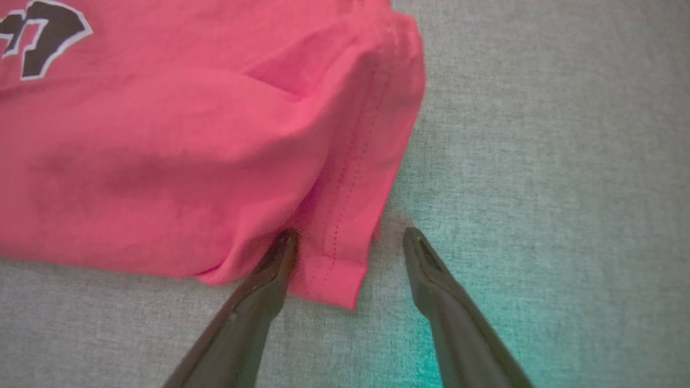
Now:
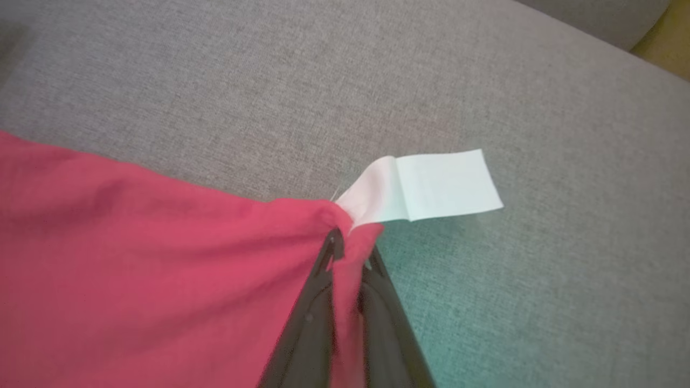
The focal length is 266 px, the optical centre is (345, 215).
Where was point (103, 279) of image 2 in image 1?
[124, 62]
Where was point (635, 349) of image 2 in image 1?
[630, 13]
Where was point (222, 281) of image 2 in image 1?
[226, 31]
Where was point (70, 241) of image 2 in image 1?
[92, 49]
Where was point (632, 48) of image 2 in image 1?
out of view
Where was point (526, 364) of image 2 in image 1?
[530, 38]
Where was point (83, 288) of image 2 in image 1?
[107, 73]
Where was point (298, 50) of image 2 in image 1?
out of view
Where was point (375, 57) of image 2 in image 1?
out of view
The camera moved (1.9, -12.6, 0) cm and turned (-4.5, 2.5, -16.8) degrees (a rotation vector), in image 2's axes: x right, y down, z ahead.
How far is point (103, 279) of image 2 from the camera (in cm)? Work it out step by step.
Same point in image 1: (124, 62)
Lens distortion: too large to triangulate
Estimated depth: about 10.1 cm
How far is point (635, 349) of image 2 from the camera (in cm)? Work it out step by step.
Same point in image 1: (630, 13)
Lens distortion: too large to triangulate
Estimated depth: about 11.7 cm
